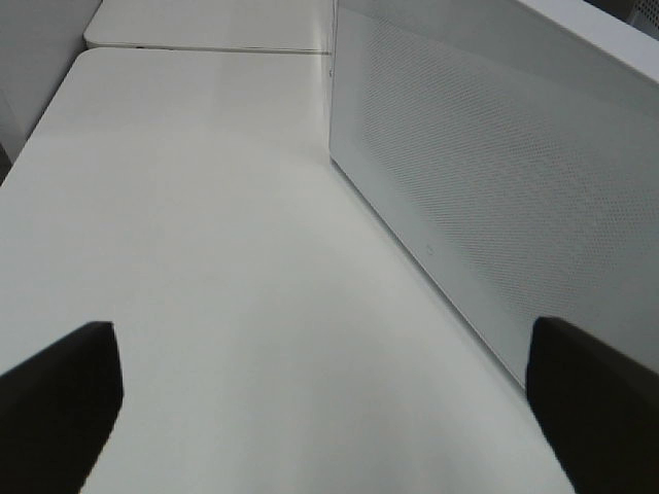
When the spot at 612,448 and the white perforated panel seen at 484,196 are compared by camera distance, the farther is the white perforated panel seen at 484,196.
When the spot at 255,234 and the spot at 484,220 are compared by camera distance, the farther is the spot at 255,234.
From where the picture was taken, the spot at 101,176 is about 517 millimeters away.
